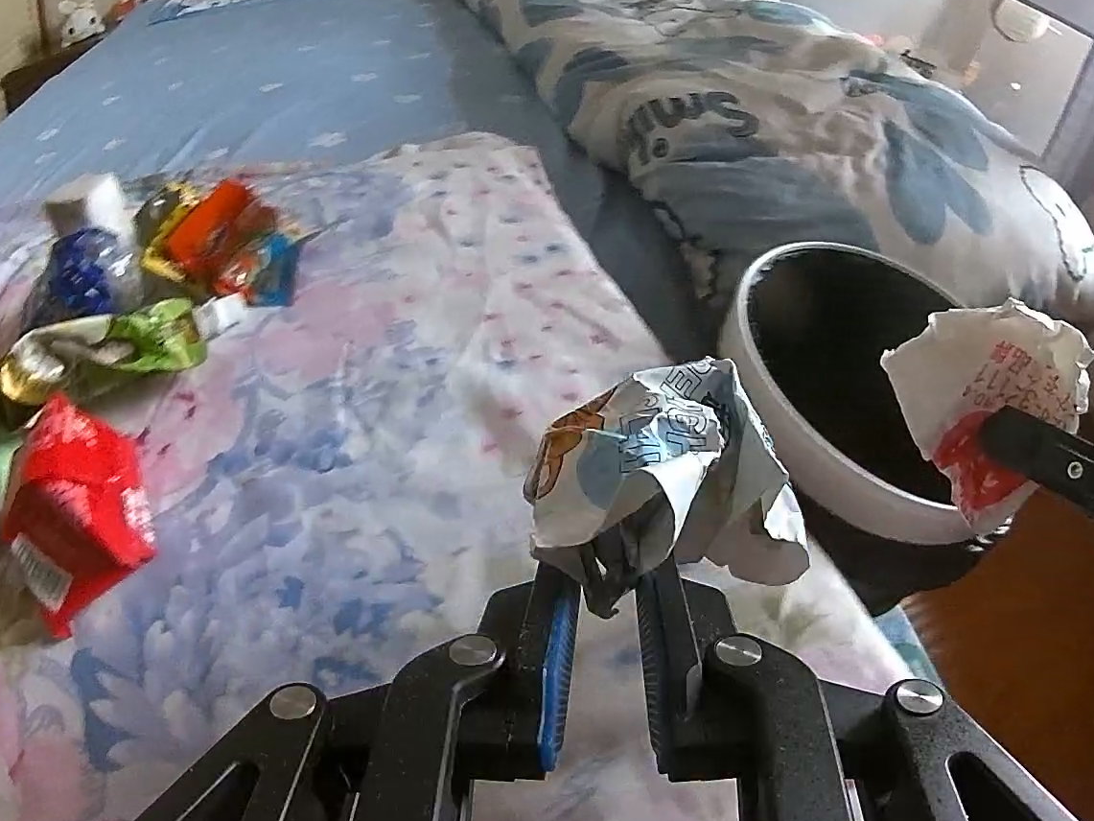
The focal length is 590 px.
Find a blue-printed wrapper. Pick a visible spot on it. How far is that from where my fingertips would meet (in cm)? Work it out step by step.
Where the fingertips would meet: at (599, 543), depth ≈ 13.1 cm
Blue-printed wrapper: at (663, 467), depth ≈ 9.5 cm
Ahead = object depth - fingertip depth = 9.5 - 13.1 = -3.6 cm
Right of the fingertips ≈ 1.0 cm
Down from the fingertips ≈ -2.2 cm
Straight-line distance = √(ahead² + right² + down²) = √((-3.6)² + 1.0² + (-2.2)²) = 4.3 cm
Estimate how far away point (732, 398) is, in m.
0.118
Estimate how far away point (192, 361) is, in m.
0.235
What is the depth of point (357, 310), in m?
0.285
